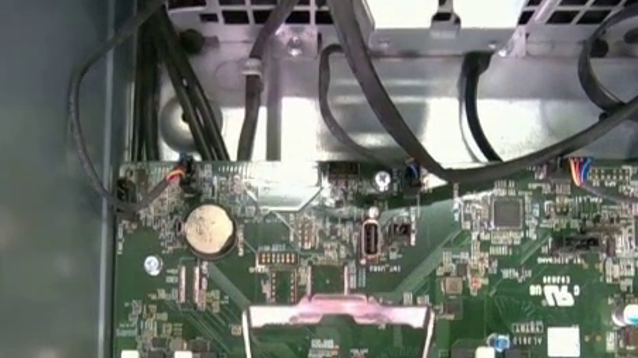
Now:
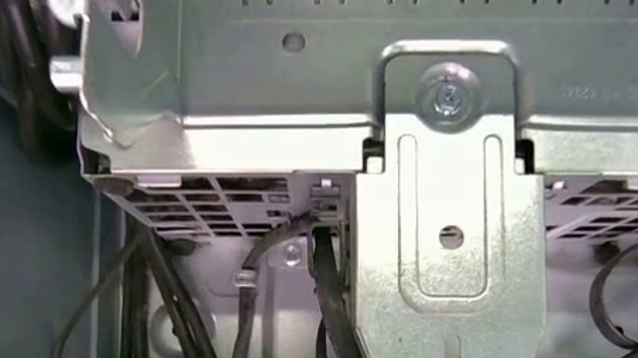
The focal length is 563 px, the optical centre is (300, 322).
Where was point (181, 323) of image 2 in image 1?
[190, 107]
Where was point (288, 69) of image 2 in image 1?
out of view
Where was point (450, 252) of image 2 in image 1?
out of view
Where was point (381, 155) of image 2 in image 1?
out of view
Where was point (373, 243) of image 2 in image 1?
out of view
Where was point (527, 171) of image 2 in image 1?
out of view
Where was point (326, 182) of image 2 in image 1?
out of view
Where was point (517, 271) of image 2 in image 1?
out of view
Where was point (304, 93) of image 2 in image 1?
out of view
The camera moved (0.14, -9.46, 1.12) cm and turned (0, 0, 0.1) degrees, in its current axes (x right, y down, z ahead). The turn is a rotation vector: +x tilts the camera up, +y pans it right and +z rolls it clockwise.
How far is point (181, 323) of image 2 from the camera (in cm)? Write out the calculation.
Same point in image 1: (190, 107)
Lens distortion: small
Without the rotation = (190, 107) rotated by (0, 0, -0.1) degrees = (190, 107)
Disparity in y = 107 - 323 = -216 px
Pixels from centre = 107 - 322 = -215 px
Depth = (focal length · move down - pixels from centre · move ahead) / disparity = (563 · (-9.46) - (-215) · 1.12) / (-216) = (-5325.98 - (-240.8)) / (-216) = -5085.18 / (-216) = 23.5 cm
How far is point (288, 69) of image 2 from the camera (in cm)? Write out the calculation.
Same point in image 1: out of view, so can't triangulate
Depth ≈ 14.4 cm
